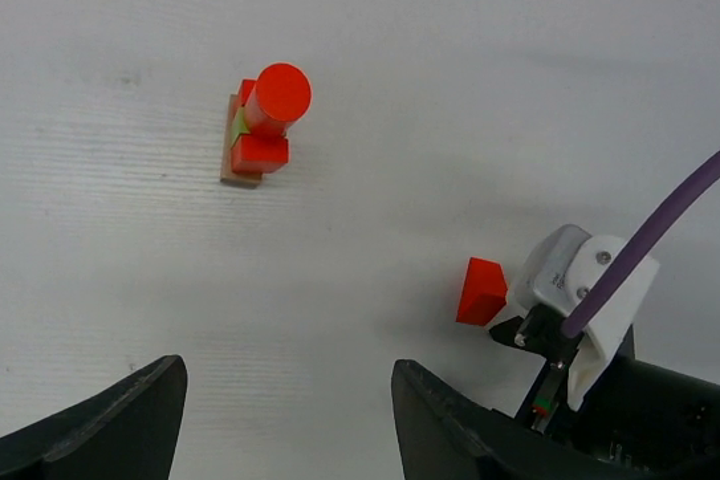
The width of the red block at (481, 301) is 3.0 centimeters.
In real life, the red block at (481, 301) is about 4.6 centimeters long.
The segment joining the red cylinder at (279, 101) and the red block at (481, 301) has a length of 21.7 centimeters.
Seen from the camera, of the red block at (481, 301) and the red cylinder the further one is the red block.
